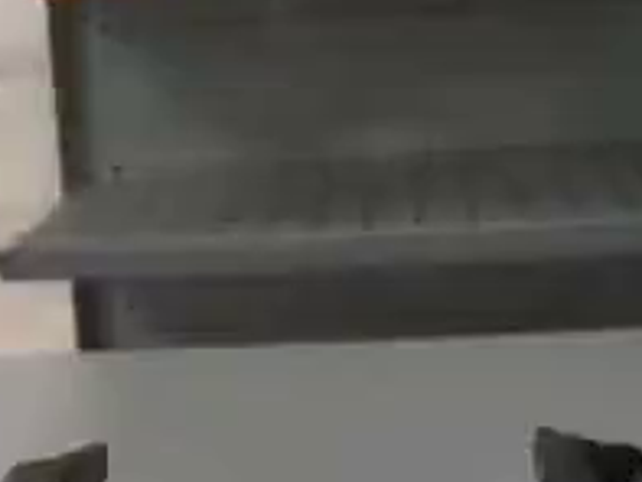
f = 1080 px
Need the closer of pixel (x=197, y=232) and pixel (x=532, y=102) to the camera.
Depth-wise, of pixel (x=197, y=232) and pixel (x=532, y=102), the nearer is pixel (x=197, y=232).
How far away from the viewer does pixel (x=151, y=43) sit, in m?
The z-distance from the camera to pixel (x=151, y=43) is 1.52 m.
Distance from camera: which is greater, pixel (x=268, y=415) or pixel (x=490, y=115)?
Given pixel (x=268, y=415) and pixel (x=490, y=115), the farther one from the lens is pixel (x=490, y=115).
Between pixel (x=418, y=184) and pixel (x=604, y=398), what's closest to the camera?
Looking at pixel (x=418, y=184) and pixel (x=604, y=398), the camera sits closer to pixel (x=604, y=398).
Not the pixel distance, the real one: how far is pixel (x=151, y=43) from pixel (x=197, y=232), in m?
The distance of pixel (x=151, y=43) from pixel (x=197, y=232) is about 0.42 m.
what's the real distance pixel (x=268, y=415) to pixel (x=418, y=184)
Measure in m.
Measured in 3D, the distance from pixel (x=268, y=415) to pixel (x=418, y=184) is 0.83 m.
